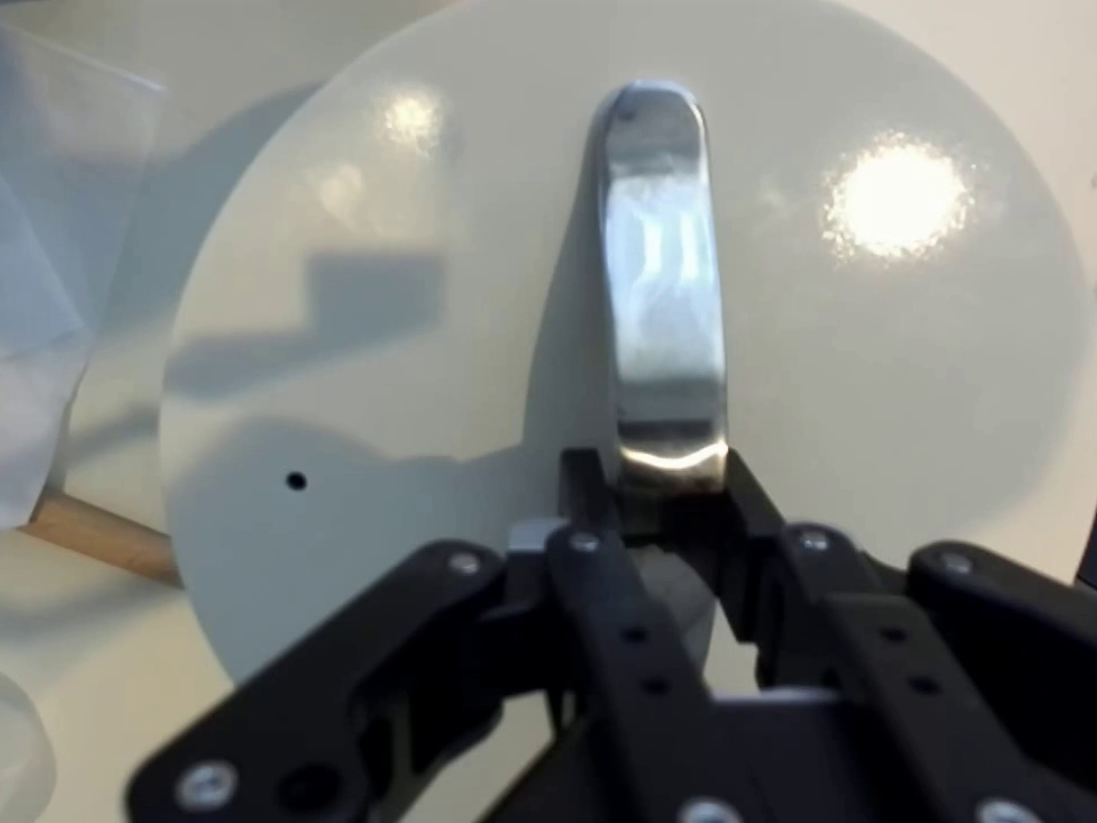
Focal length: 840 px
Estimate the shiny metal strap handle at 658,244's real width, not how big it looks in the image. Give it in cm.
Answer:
Approximately 2.1 centimetres
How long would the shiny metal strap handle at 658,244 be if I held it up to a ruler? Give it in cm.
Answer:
Approximately 8.0 centimetres
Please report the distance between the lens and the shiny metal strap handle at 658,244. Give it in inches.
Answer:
Approximately 6.2 inches
